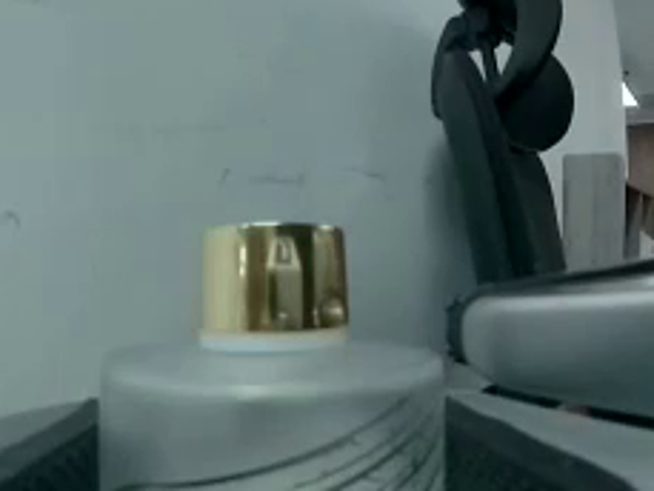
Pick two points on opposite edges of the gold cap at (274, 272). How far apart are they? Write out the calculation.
Actual size ≈ 1.9 cm
Endpoints: (274, 224), (274, 332)
Size in pixels = 332 - 224 = 108 px
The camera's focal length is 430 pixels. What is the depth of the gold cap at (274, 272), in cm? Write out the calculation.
Depth = focal length × actual size / size in pixels = 430 × 1.9 / 108 = 7.6 cm
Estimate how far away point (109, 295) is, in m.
0.278
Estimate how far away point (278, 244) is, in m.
0.076
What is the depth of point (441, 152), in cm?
48.7
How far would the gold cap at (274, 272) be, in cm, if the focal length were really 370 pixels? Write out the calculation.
Depth = focal length × actual size / size in pixels = 370 × 1.9 / 108 = 6.5 cm
